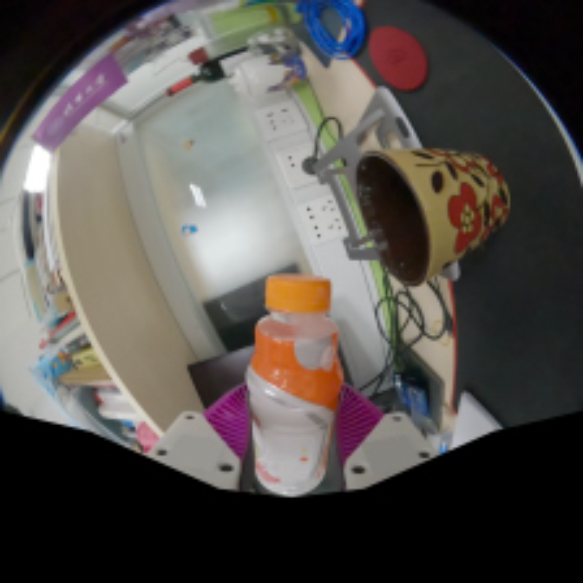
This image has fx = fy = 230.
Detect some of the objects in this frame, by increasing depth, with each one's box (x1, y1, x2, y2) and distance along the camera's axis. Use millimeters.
1. floral cup: [357, 148, 510, 286], 83 mm
2. black cable: [302, 117, 344, 174], 362 mm
3. white power strip: [250, 94, 385, 385], 367 mm
4. black cable: [359, 265, 453, 396], 386 mm

